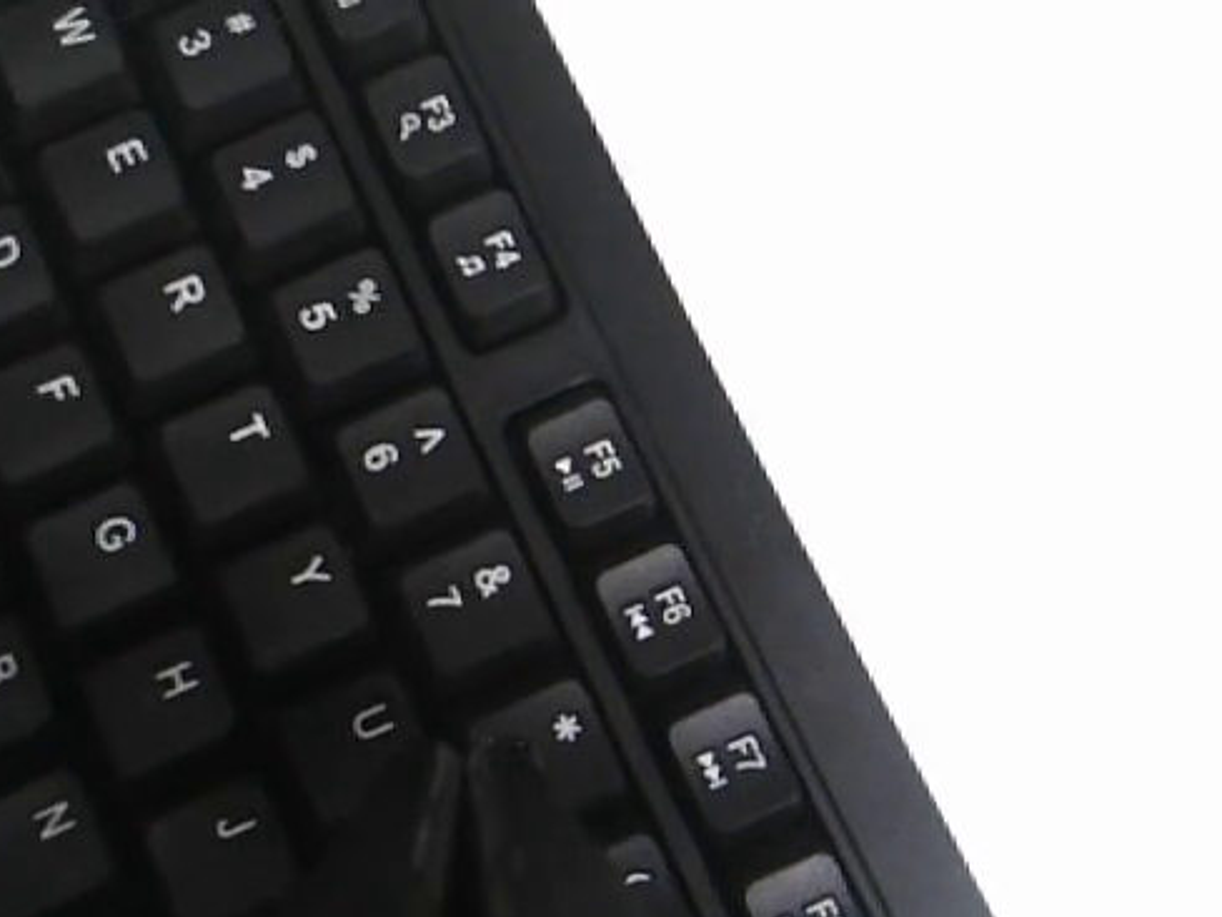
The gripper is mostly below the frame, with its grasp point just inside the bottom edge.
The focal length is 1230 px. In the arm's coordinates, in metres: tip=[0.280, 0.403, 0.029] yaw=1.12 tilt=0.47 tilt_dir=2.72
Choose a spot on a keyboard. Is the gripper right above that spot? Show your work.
Keyboard: pixel (189, 407)
Where the gripper would land: (458, 866)
Offset right in the picture ≈ -0.033 m
Offset up in the picture ≈ 0.053 m
Picture right, in the arm's axes = (cos(yaw), sin(yaw)) = (cos(1.12), sin(1.12)) = (0.436, 0.900)
Picture up, in the arm's axes = (-sin(yaw), cos(yaw)) = (-0.900, 0.436)
Move = offset right * picture right + offset up * picture up = -0.033 * (0.436, 0.900) + 0.053 * (-0.900, 0.436) = (-0.062, -0.007) m
Goal = tip + move = (0.280, 0.403) + (-0.062, -0.007) = (0.218, 0.396) m
Length of the move = sqrt((-0.062)^2 + (-0.007)^2) = 0.062 m
Lined up (within 0.02 m)? 0.062 >= 0.02, so no
